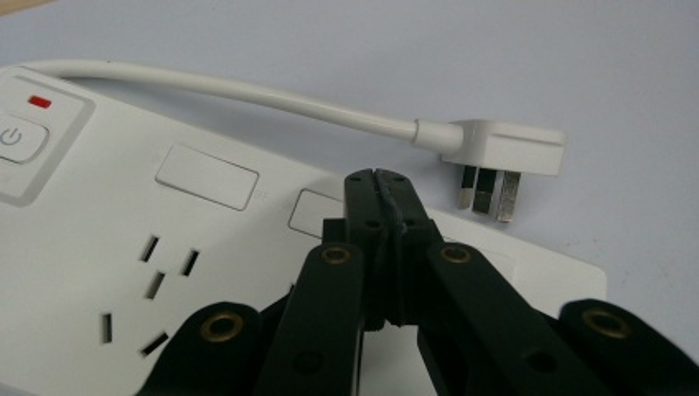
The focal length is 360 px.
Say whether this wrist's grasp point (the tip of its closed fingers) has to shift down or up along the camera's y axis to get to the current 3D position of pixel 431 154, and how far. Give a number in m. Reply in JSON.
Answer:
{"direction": "up", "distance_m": 0.027}

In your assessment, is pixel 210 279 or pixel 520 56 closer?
pixel 210 279

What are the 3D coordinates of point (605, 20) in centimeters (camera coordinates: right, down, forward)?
(14.1, -9.8, 19.6)

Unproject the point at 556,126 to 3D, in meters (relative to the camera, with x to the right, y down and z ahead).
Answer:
(0.098, -0.034, 0.169)

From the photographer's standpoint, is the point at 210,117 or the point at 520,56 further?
the point at 520,56

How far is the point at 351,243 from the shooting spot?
0.264 feet

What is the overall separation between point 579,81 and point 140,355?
0.22 m

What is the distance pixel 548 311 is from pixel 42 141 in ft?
0.55

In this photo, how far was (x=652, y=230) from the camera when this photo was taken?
0.515ft

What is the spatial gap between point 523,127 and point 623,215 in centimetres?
8.0

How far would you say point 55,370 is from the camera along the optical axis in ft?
0.31

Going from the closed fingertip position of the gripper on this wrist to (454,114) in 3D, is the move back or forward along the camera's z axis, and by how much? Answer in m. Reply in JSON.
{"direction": "forward", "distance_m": 0.050}

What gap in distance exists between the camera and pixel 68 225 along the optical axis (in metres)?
0.10

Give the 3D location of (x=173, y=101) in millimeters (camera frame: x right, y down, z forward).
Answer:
(-73, -40, 148)

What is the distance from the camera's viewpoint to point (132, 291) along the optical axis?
0.10 m

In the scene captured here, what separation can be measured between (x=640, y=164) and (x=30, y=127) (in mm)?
243

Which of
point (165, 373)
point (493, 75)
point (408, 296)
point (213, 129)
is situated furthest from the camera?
point (493, 75)

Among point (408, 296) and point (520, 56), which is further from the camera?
point (520, 56)

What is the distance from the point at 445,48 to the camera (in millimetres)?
175

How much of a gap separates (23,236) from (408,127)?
0.12 meters

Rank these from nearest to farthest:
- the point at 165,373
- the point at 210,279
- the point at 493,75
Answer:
the point at 165,373
the point at 210,279
the point at 493,75

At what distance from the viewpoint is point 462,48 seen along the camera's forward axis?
0.580ft

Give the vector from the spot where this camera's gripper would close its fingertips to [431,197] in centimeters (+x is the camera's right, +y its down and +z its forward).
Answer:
(2.4, -0.8, 3.6)

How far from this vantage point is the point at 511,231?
0.15 meters

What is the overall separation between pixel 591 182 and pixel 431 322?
0.429 ft

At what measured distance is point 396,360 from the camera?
0.342 ft

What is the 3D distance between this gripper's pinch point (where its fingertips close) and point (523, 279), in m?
0.05
